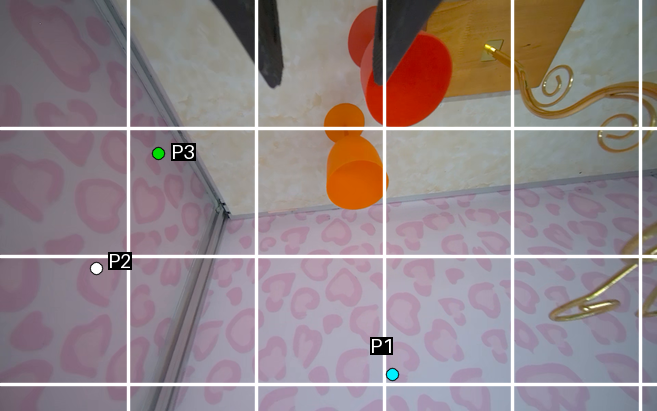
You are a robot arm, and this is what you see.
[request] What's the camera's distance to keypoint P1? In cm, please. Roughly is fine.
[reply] 38
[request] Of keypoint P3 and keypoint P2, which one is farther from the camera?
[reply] keypoint P3
